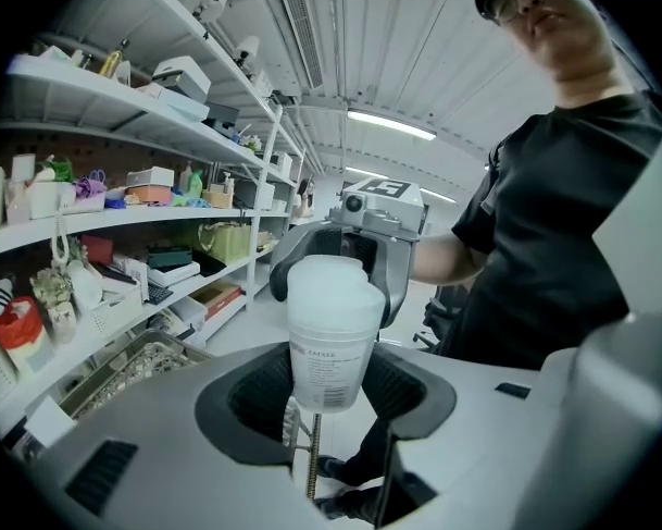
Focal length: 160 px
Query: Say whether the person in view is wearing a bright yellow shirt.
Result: No, the person's shirt is black.
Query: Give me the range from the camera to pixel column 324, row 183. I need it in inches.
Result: 188.3 inches
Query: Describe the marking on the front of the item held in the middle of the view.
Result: It has a printed label with lines of small dark text and a barcode-like block.
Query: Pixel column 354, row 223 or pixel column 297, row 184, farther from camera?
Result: pixel column 297, row 184
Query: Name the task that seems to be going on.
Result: Gripping or handing over a white container
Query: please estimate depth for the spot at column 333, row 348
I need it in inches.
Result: 3.1 inches
